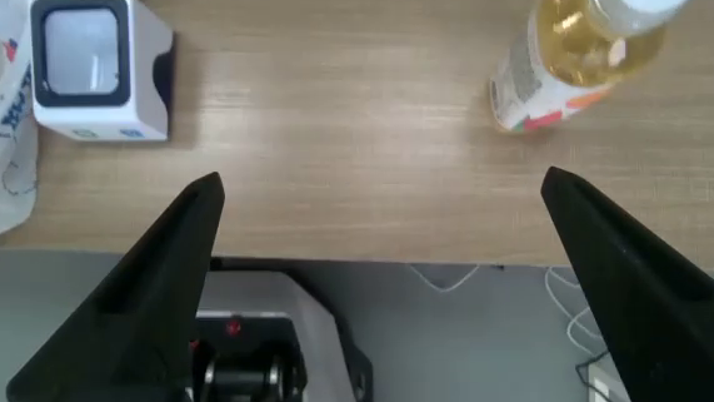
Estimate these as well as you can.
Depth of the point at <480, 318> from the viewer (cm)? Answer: 106.6 centimetres
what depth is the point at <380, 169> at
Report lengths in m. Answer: 0.356 metres
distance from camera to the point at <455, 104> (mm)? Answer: 355 millimetres
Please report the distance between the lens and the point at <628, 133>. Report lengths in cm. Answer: 34.3 centimetres
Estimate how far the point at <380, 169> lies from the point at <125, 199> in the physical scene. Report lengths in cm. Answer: 23.3 centimetres
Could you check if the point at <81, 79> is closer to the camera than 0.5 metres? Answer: yes
